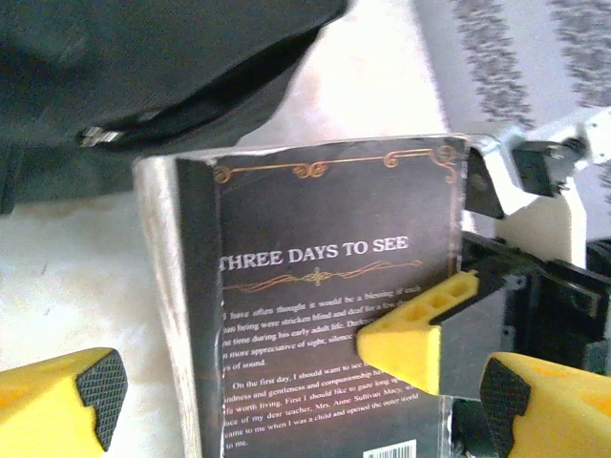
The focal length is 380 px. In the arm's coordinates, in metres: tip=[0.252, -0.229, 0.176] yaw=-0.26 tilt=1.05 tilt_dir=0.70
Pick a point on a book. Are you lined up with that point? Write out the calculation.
Book: pixel (284, 247)
Where the gripper would land if lowered vertically: (91, 363)
Error right in the image ≈ 0.035 m
Error up in the image ≈ 0.049 m
Image right, in the arm's axes = (cos(yaw), sin(yaw)) = (cos(-0.26), sin(-0.26)) = (0.966, -0.257)
Image up, in the arm's axes = (-sin(yaw), cos(yaw)) = (0.257, 0.966)
Move = error right · image right + error up · image up = 0.035 · (0.966, -0.257) + 0.049 · (0.257, 0.966) = (0.046, 0.038) m
New position = tip + move = (0.252, -0.229) + (0.046, 0.038) = (0.298, -0.191) m
Length of the move = √(0.046² + 0.038²) = 0.060 m
Lined up (within 0.02 m)? 0.060 ≥ 0.02, so no
